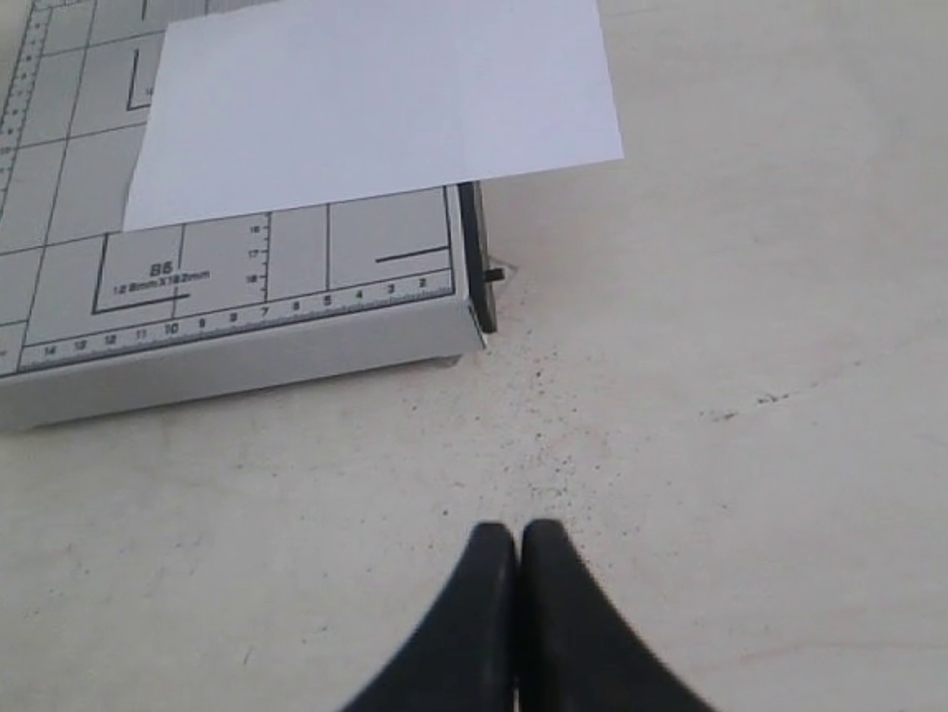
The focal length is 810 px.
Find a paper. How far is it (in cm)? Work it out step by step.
Position in the image: (294, 103)
Edges: (148, 124), (605, 58)
Span in the image = √((605 − 148)² + (124 − 58)²) = 462 px
True span ≈ 16.6 cm
Depth = focal length × true span / span in the image = 810 × 16.6 / 462 = 29.1 cm
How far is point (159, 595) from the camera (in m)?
0.25
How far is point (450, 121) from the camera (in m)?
0.28
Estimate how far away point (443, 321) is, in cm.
24.9
